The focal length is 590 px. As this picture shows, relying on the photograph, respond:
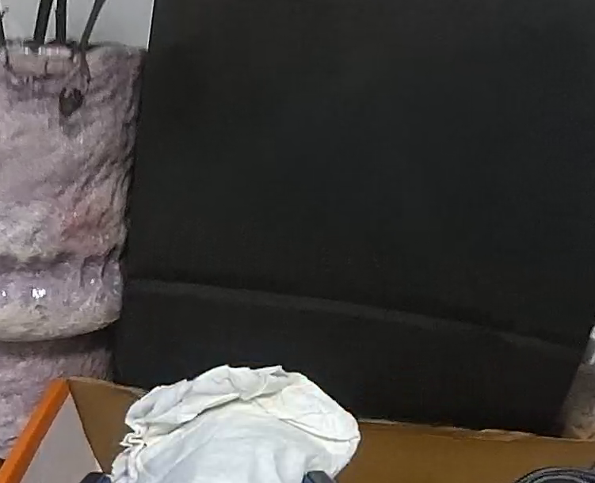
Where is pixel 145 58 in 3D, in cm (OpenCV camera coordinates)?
(-6.9, -8.9, 26.5)

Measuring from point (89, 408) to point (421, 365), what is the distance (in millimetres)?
177

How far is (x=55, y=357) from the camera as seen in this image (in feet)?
0.953

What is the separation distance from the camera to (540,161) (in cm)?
27.3

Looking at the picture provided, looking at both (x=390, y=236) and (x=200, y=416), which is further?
(x=390, y=236)

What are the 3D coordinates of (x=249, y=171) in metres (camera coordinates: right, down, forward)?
(-0.022, -0.033, 0.275)

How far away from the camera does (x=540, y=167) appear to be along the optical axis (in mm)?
273

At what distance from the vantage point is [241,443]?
14.6 centimetres

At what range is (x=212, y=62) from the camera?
26.0 cm

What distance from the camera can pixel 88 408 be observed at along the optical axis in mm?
288

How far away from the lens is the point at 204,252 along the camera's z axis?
284mm

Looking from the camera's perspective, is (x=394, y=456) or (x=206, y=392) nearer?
(x=206, y=392)

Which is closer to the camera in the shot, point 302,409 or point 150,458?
point 150,458

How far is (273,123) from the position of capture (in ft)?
0.885

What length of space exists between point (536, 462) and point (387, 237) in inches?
6.31

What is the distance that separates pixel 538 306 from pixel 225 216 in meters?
0.167

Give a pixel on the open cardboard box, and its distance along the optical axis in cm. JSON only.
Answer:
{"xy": [443, 455], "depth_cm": 30.4}

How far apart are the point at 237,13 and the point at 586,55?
6.57 inches
